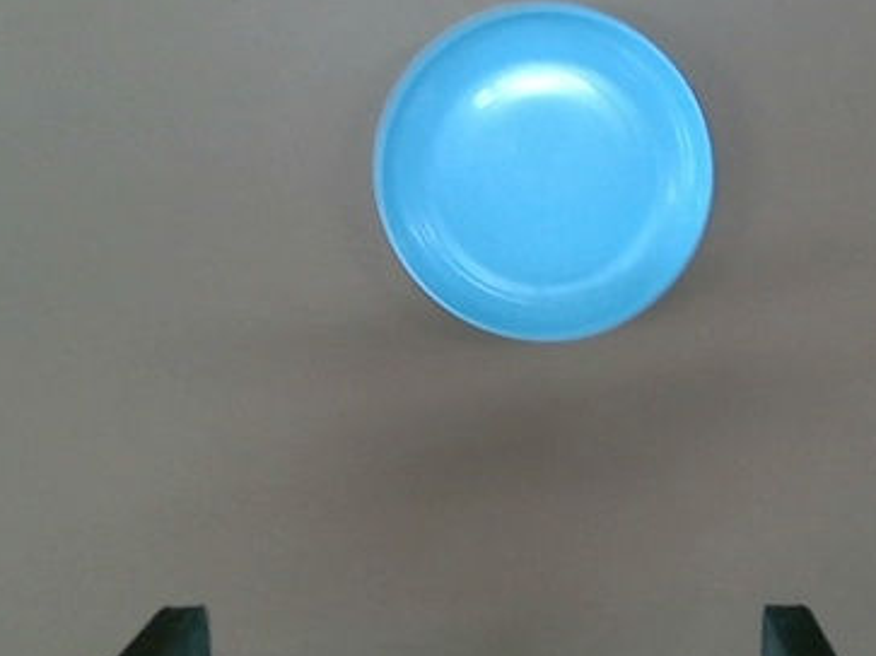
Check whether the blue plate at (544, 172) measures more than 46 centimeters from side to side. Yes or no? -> no
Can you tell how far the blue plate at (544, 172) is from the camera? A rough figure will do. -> 57 centimeters
